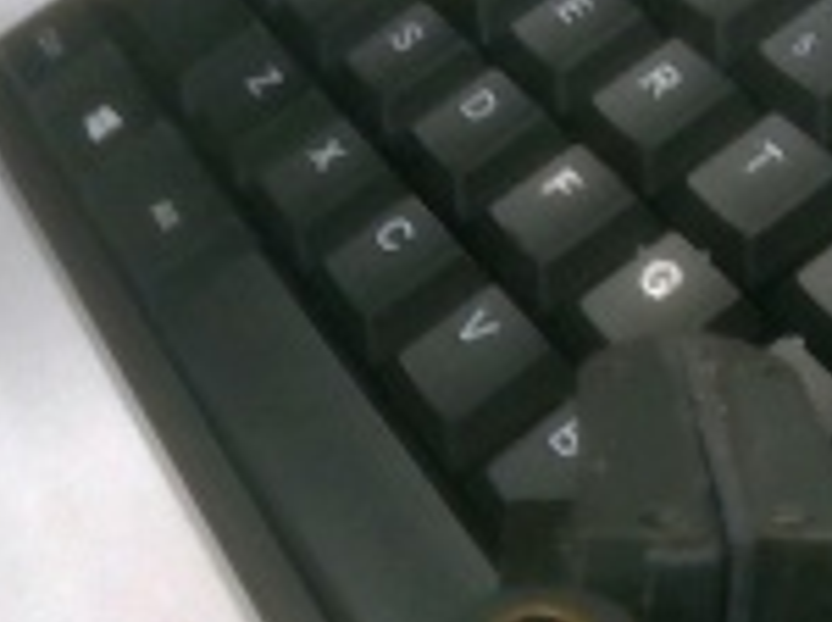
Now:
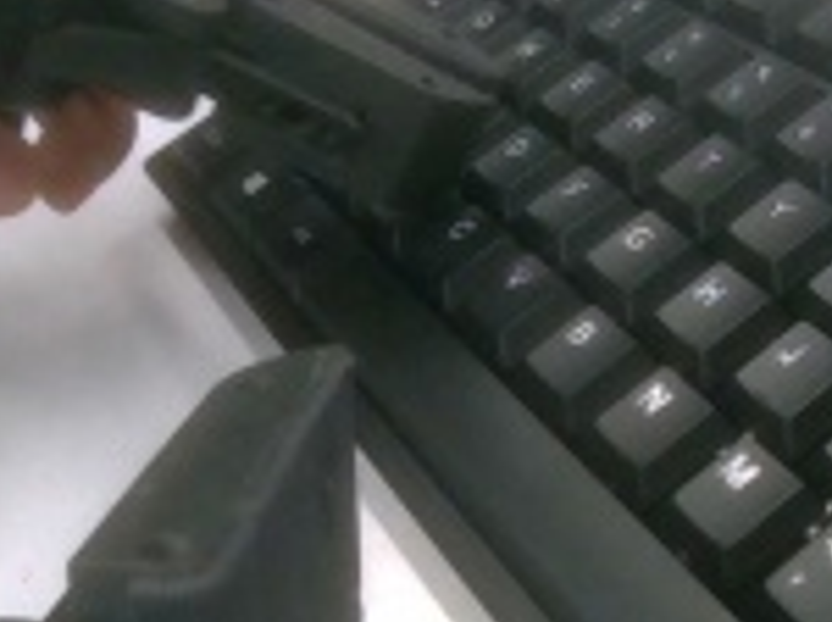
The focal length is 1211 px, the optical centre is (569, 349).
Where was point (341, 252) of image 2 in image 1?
[216, 249]
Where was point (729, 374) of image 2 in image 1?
hidden
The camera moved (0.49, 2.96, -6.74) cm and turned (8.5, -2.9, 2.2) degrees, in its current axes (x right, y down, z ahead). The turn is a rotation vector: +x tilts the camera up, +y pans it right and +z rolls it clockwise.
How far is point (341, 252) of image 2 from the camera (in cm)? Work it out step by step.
Same point in image 1: (216, 249)
Lens distortion: small
With the camera's turn undone = (216, 249) rotated by (-8.5, 2.9, -2.2) degrees = (282, 441)
Disparity in y = 441 - 252 = 189 px
Pixels from centre = 441 - 349 = 92 px
Depth = (focal length * move down - pixels from centre * move ahead) / disparity = (1211 * 2.96 - 92 * (-6.74)) / 189 = (3584.56 - (-620.08)) / 189 = 4204.64 / 189 = 22.2 cm
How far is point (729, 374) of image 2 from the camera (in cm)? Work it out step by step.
Same point in image 1: hidden, so can't triangulate
Depth ≈ 18.0 cm
